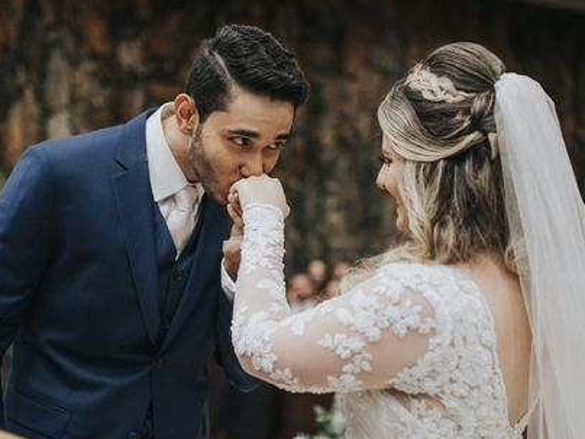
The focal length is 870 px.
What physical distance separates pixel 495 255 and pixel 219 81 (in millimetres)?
620

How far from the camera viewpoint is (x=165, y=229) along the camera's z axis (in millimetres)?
1742

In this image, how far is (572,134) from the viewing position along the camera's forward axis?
12251mm

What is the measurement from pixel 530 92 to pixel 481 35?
9.72 m

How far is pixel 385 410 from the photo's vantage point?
5.03 ft

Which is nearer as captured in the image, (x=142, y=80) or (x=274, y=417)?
(x=274, y=417)

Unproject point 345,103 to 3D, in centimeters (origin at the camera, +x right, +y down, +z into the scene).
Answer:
(56, -122, 924)

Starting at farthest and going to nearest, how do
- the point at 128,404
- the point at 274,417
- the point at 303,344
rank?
the point at 274,417 > the point at 128,404 > the point at 303,344

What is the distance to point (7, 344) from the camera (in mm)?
1639

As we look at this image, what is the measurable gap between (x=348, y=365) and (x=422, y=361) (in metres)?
0.14

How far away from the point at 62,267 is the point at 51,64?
5800 millimetres

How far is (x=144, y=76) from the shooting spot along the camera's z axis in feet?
25.1

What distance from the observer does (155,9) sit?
780 cm

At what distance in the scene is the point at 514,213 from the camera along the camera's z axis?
1.57 meters

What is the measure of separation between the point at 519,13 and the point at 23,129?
22.9 ft

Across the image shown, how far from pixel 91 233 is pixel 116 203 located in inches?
3.1

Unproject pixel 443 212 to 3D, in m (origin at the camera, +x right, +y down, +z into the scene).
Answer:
(0.26, -0.01, 1.52)

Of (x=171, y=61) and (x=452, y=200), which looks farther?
(x=171, y=61)

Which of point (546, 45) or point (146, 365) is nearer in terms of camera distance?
point (146, 365)

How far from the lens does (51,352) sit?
1676mm

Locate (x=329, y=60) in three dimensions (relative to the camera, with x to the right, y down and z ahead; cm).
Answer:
(38, -165, 911)

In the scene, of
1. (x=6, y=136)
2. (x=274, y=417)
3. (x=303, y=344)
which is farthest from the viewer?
(x=6, y=136)

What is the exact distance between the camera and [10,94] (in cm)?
686
